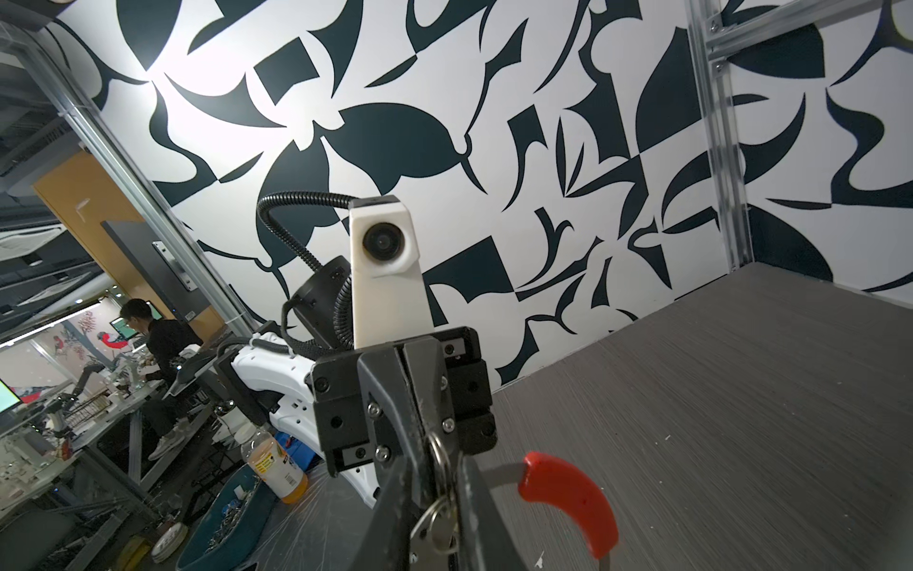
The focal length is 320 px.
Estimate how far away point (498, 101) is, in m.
0.594
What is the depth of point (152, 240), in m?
0.656
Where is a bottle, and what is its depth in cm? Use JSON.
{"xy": [264, 455], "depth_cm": 69.6}
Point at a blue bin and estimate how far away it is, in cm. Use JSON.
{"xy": [239, 544], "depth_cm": 64.2}
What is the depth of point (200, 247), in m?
0.647
